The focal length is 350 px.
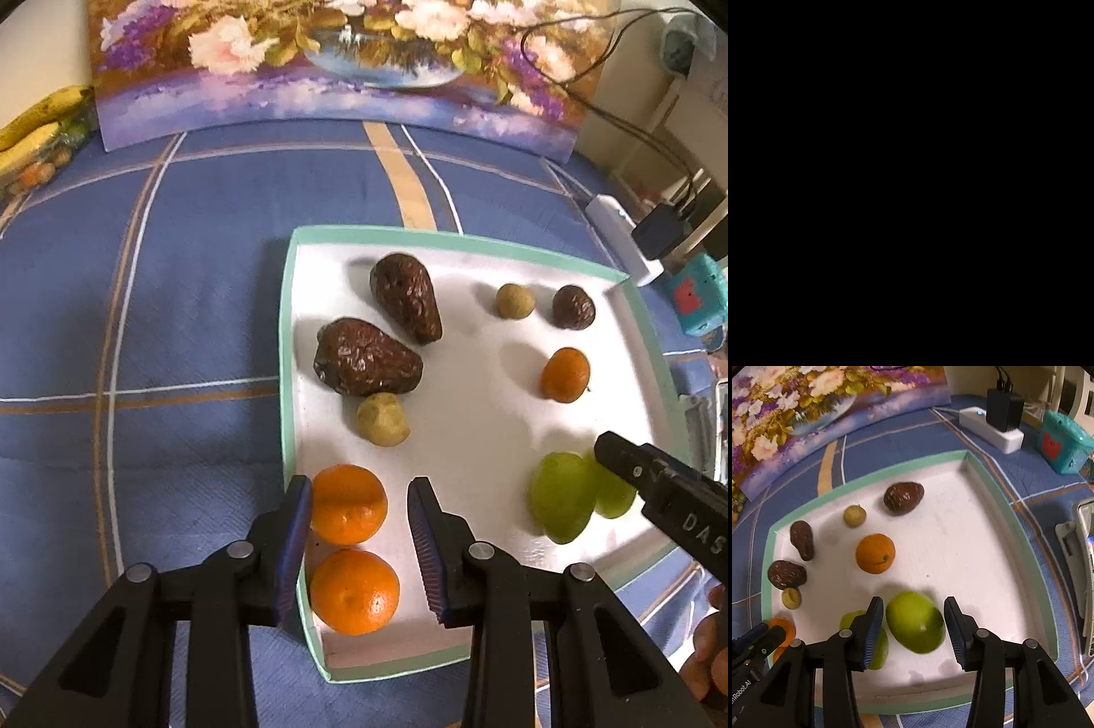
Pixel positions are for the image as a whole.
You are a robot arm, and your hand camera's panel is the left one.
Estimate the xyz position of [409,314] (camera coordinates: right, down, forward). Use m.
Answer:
(0.025, -0.027, 0.180)

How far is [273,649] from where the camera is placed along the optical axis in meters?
0.12

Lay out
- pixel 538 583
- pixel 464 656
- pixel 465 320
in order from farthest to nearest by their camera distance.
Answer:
pixel 465 320 → pixel 464 656 → pixel 538 583

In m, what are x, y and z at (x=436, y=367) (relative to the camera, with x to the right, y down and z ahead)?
(0.041, 0.001, 0.191)

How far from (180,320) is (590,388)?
272 mm

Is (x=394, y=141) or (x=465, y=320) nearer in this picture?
(x=465, y=320)

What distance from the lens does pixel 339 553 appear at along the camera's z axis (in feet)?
0.41

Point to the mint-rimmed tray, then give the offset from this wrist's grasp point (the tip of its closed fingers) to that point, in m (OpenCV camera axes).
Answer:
[290, 336], offset (-0.031, -0.058, 0.029)

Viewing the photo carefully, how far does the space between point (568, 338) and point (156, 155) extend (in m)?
0.39

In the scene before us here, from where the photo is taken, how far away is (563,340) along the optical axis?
220 mm

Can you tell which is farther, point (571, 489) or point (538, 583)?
point (571, 489)

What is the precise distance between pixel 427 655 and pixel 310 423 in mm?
128

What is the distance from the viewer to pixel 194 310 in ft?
0.59

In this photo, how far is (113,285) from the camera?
0.586 feet

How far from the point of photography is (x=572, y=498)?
13.9cm

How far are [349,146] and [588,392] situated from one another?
285 millimetres

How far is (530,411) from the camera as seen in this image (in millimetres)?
191

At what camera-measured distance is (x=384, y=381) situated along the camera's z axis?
0.16m
